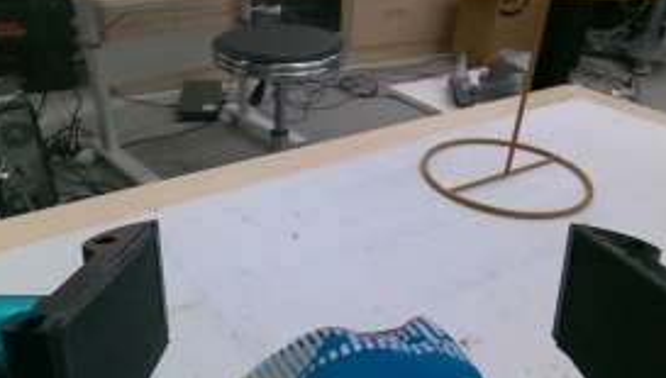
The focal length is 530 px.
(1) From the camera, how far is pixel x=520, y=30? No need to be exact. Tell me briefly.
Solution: 3.1 m, roughly.
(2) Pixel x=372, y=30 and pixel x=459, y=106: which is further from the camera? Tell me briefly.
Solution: Pixel x=372, y=30 is the farther one.
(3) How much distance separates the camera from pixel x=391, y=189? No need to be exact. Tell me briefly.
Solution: It's 0.5 m away.
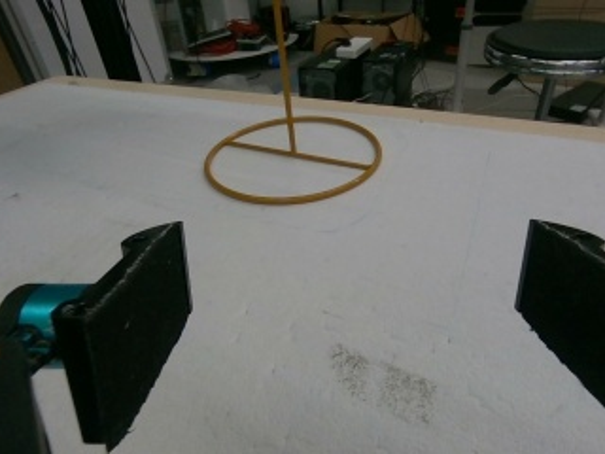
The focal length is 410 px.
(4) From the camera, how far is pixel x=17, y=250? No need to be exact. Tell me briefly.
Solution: 0.3 m, roughly.
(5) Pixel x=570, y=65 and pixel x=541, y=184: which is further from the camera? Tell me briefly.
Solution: Pixel x=570, y=65 is the farther one.
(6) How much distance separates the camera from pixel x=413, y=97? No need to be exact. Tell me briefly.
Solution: It's 2.0 m away.
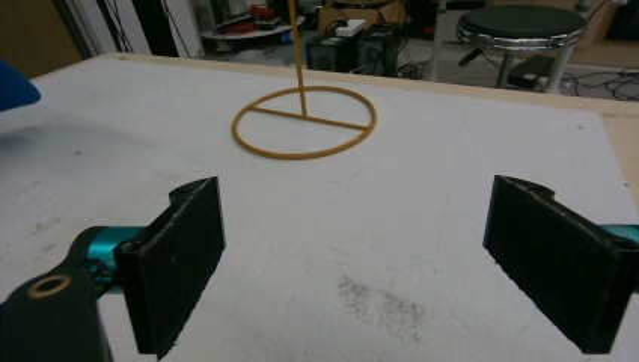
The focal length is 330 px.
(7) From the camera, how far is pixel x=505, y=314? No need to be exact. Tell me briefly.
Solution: 0.2 m, roughly.
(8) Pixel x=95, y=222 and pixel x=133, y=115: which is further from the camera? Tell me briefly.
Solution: Pixel x=133, y=115 is the farther one.
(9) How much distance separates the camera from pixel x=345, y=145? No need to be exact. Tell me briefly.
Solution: It's 0.3 m away.
